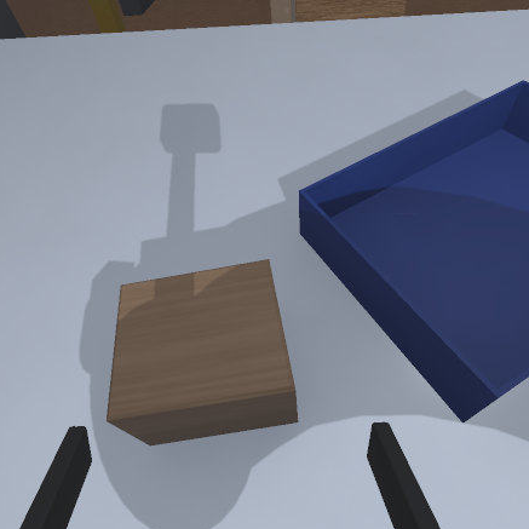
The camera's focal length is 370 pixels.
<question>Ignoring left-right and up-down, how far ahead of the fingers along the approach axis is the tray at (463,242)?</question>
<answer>About 11.3 centimetres</answer>
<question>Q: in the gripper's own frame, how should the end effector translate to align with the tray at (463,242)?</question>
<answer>Right: 12.6 centimetres; up: 0.9 centimetres</answer>
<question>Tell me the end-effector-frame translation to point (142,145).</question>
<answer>Left: 7.2 centimetres; up: 4.6 centimetres; forward: 24.0 centimetres</answer>
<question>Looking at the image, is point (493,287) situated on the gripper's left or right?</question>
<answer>Right</answer>
